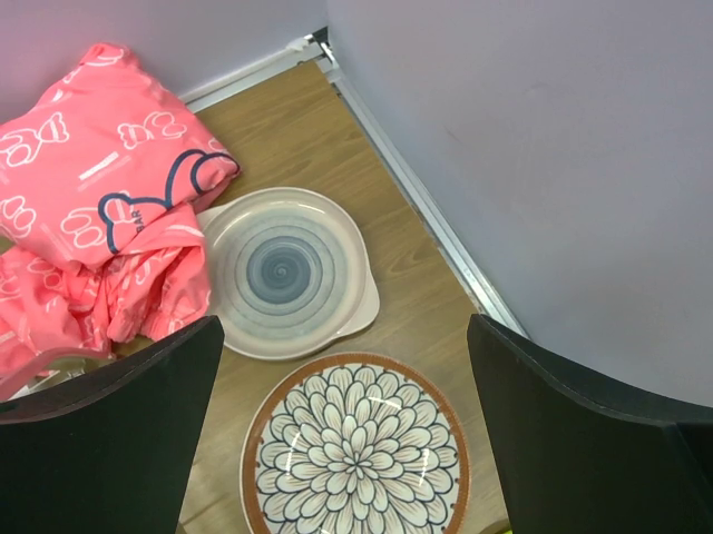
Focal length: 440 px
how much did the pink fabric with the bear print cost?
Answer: i can't tell its price from a photo.
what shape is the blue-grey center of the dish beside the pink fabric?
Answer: round, with rings
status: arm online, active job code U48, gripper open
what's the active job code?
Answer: the active job code is U48.
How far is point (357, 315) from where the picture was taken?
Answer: 442 mm
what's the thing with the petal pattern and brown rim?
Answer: it's a decorated plate.
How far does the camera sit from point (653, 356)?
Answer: 345 mm
